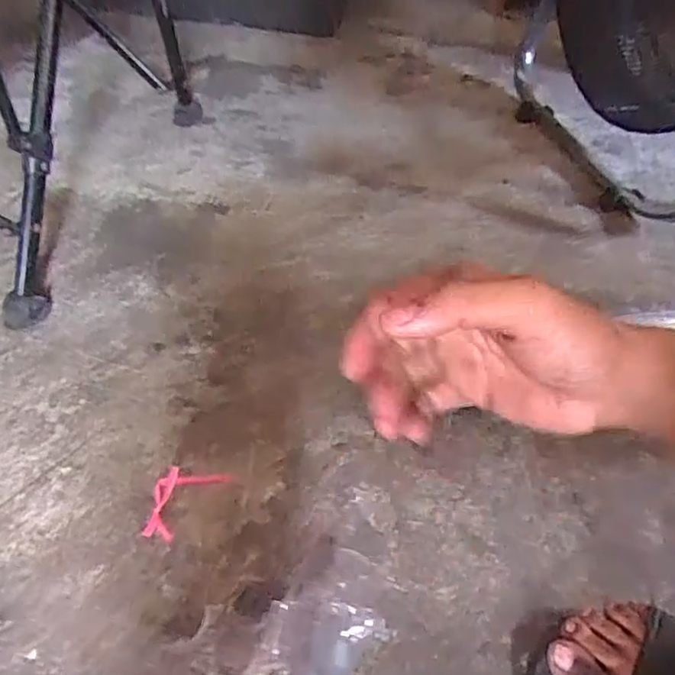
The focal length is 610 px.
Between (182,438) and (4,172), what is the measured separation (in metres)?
0.58

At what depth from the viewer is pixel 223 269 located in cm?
85.1

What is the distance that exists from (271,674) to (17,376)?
17.57 inches

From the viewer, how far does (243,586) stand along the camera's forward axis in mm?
555

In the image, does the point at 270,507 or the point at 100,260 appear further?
the point at 100,260

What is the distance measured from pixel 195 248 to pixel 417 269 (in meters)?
0.32

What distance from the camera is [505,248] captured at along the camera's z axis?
87.9cm

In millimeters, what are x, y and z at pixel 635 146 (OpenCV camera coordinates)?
(492, -315, 1012)

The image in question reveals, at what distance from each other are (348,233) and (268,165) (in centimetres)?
23.8

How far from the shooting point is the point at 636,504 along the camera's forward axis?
61.2cm

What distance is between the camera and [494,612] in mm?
539

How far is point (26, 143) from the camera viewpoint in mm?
733

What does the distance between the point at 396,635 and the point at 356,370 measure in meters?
0.34

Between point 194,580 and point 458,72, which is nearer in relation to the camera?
point 194,580

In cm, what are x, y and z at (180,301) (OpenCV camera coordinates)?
(-20.5, -4.6, 80.3)

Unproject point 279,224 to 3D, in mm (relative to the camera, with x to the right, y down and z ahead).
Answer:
(-87, -168, 914)

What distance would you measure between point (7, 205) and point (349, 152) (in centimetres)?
57.4

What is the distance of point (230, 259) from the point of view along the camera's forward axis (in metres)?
0.87

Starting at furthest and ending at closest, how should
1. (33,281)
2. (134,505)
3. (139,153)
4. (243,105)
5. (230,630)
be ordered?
(243,105) → (139,153) → (33,281) → (134,505) → (230,630)

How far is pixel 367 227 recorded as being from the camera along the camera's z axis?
0.90m

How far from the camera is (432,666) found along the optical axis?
0.51 m

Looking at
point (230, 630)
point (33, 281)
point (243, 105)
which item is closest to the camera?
point (230, 630)

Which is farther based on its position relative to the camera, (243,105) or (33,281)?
(243,105)
